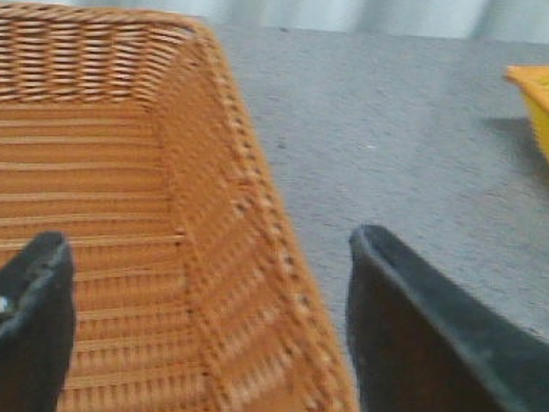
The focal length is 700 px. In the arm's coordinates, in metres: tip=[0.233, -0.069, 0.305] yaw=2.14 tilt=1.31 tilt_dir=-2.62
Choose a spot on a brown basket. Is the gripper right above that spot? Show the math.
Brown basket: at (25, 211)
Where the gripper would land: below the image
Error right in the image ≈ -0.058 m
Error up in the image ≈ 0.203 m
Image right, in the arm's axes = (cos(yaw), sin(yaw)) = (cos(2.14), sin(2.14)) = (-0.539, 0.842)
Image up, in the arm's axes = (-sin(yaw), cos(yaw)) = (-0.842, -0.539)
Move = error right * image right + error up * image up = -0.058 * (-0.539, 0.842) + 0.203 * (-0.842, -0.539) = (-0.140, -0.158) m
New position = tip + move = (0.233, -0.069) + (-0.140, -0.158) = (0.093, -0.227) m
Length of the move = sqrt((-0.140)^2 + (-0.158)^2) = 0.211 m
Lined up (within 0.02 m)? 0.211 >= 0.02, so no
